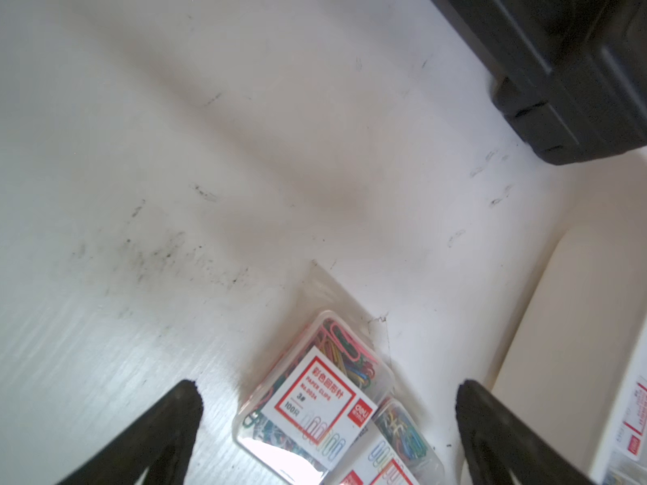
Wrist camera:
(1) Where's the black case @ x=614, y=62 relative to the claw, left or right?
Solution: Right
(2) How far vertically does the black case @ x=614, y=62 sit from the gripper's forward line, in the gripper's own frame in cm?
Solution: Up: 10.1cm
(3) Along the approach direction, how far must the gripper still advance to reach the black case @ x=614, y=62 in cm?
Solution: 8.7cm
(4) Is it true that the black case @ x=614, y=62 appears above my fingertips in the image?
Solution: Yes
